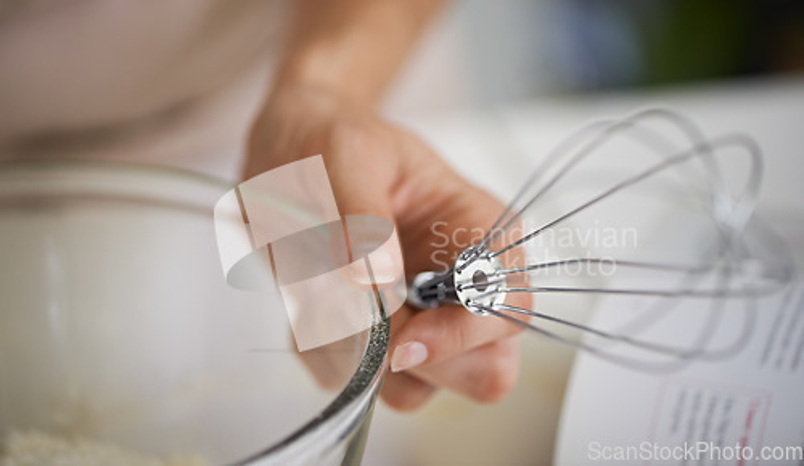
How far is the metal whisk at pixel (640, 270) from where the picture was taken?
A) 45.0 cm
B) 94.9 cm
A) 45.0 cm

